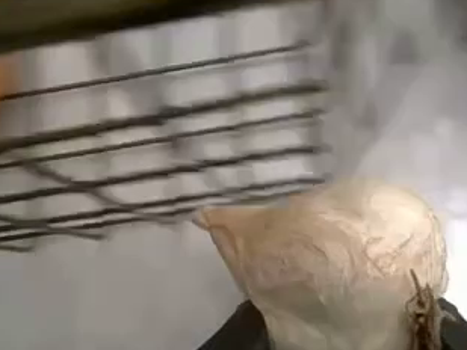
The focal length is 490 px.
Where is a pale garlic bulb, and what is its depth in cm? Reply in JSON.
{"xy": [334, 285], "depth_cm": 9.0}
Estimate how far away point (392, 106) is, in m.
0.18
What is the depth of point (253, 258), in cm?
9.9
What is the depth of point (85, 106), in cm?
18.7
